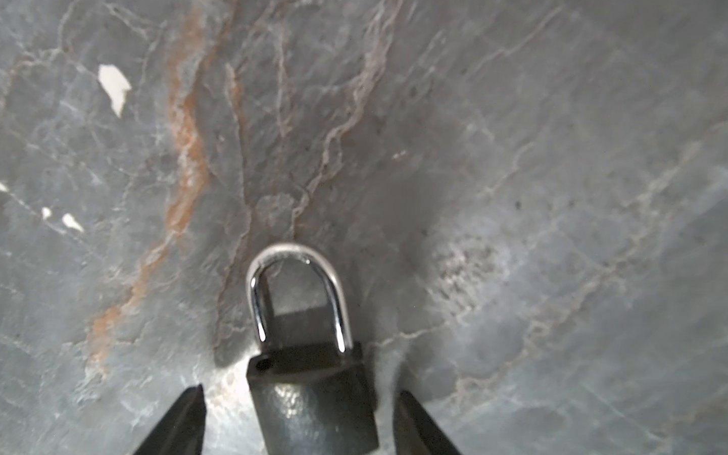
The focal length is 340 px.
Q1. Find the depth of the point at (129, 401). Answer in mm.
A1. 103

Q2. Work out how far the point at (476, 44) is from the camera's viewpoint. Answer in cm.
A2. 7.6

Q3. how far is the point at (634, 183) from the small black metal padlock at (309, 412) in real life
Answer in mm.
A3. 91

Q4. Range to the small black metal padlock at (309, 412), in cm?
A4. 9.0

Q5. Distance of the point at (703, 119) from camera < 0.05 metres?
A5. No

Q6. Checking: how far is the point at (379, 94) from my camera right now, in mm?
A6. 78

